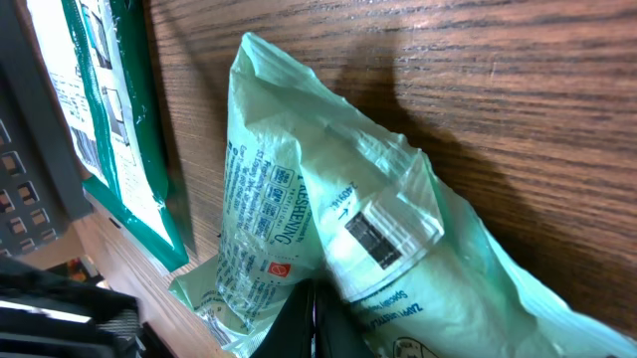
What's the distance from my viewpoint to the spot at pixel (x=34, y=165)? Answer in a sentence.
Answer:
The spot at pixel (x=34, y=165) lies at roughly 0.349 metres from the camera.
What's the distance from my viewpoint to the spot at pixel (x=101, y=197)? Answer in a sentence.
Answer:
The spot at pixel (x=101, y=197) lies at roughly 0.244 metres from the camera.
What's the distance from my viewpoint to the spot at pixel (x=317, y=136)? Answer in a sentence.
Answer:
The spot at pixel (x=317, y=136) lies at roughly 0.065 metres from the camera.
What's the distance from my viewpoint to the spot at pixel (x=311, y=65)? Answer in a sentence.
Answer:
The spot at pixel (x=311, y=65) lies at roughly 0.083 metres from the camera.
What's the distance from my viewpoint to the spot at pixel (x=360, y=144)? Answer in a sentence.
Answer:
The spot at pixel (x=360, y=144) lies at roughly 0.063 metres from the camera.
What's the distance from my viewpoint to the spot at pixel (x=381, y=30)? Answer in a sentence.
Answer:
The spot at pixel (x=381, y=30) lies at roughly 0.067 metres from the camera.
